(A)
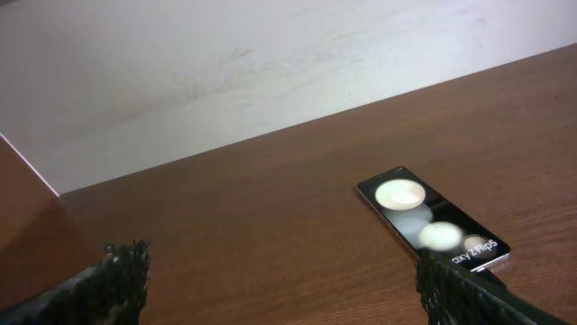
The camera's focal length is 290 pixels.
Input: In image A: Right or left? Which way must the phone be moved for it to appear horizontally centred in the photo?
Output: left
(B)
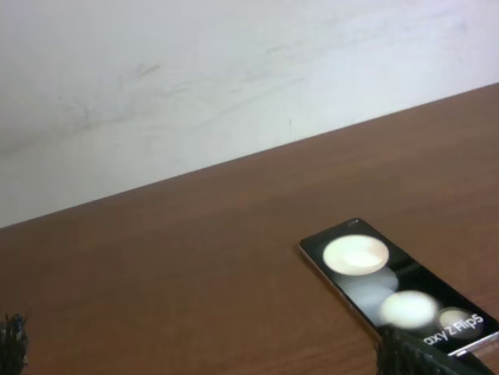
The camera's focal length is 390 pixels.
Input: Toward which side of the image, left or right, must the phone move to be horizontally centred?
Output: left
